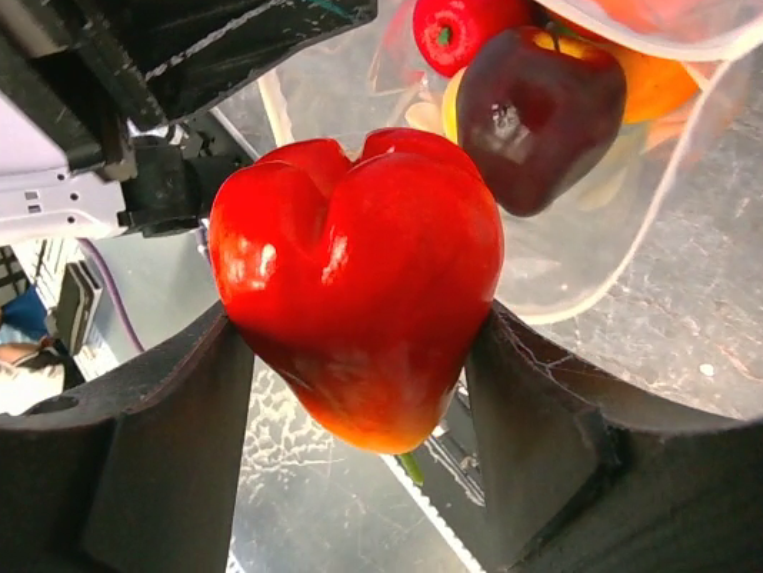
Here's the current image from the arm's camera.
Operator: Let's figure out how wide the red pepper at (359,266) is.
[A] 6.3 cm [B] 3.2 cm [C] 12.5 cm
Robot: [A] 6.3 cm
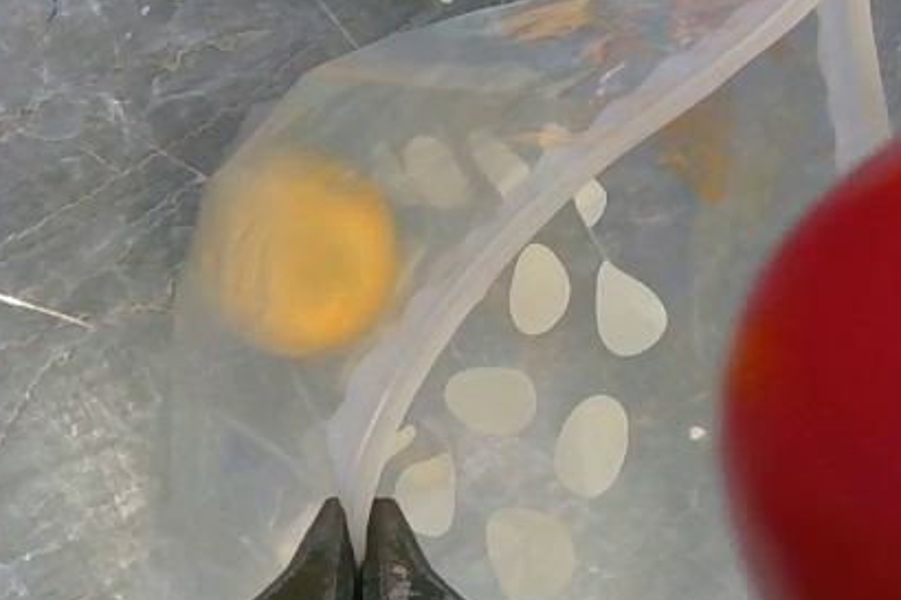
Operator: Let's figure out how wide the yellow fruit at (295,225) is.
[A] 12.1 cm [B] 8.2 cm
Robot: [B] 8.2 cm
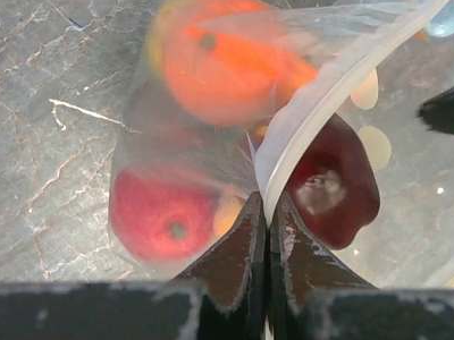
Operator: Let's figure out how wide the red apple at (161,219) is.
[A] 11.3 cm [B] 25.7 cm [C] 7.5 cm [D] 17.0 cm
Robot: [C] 7.5 cm
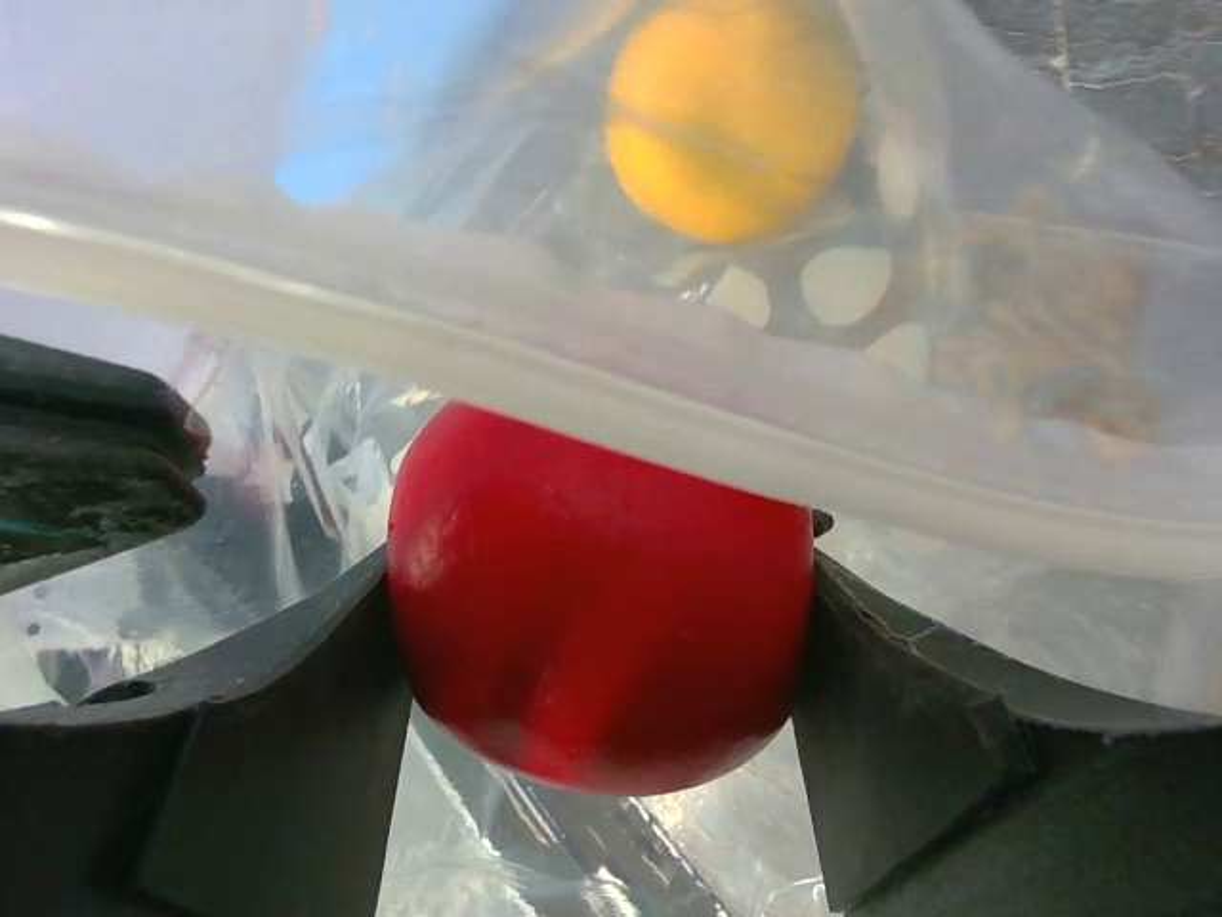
Operator: Let's figure out how wide the red fruit at (604,606) is.
[A] 9.8 cm [B] 6.4 cm
Robot: [B] 6.4 cm
